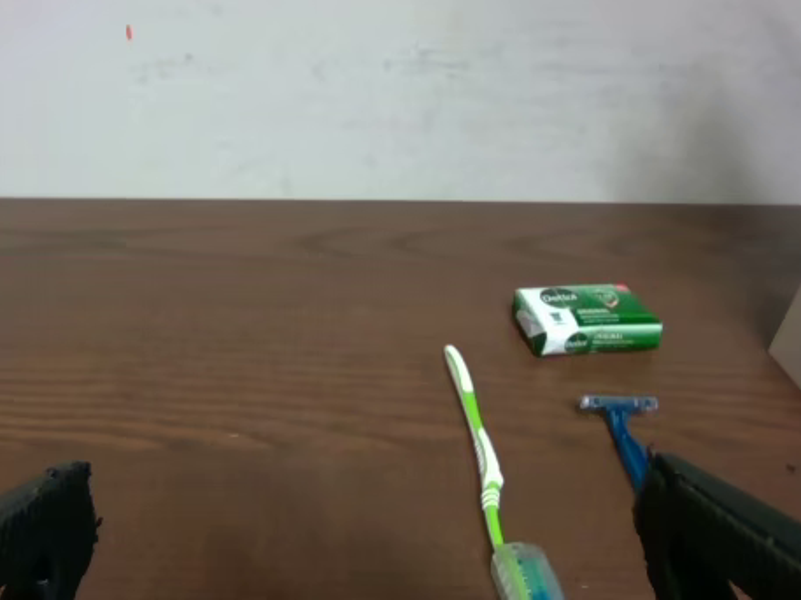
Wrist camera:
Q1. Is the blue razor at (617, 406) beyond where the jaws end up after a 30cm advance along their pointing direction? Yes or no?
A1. No

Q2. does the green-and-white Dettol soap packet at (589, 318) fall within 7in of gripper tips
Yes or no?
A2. No

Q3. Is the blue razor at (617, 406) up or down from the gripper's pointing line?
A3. Down

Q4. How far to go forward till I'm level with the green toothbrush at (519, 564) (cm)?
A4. 9.9cm

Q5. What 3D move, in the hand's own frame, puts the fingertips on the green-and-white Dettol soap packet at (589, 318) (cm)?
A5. 15.9cm right; 11.7cm down; 26.6cm forward

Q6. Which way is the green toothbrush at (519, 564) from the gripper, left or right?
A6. Right

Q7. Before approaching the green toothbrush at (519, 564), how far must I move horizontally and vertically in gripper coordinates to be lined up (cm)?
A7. 7.3cm right; 14.7cm down

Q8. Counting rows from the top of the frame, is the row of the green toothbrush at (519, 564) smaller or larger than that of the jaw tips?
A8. Larger

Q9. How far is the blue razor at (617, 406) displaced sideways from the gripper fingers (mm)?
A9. 157mm right

